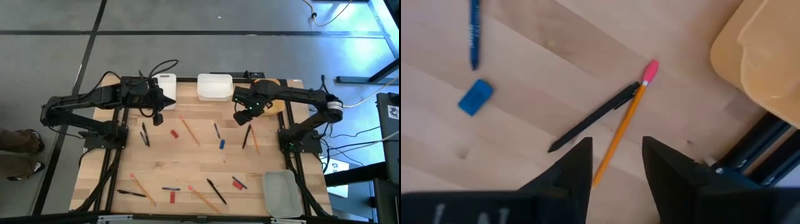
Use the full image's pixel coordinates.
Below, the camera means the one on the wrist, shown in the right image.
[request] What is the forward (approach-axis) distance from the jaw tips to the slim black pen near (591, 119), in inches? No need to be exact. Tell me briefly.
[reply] Something like 5 inches.
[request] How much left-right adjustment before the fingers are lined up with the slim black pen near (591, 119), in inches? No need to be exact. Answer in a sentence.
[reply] It's 1 inch left.
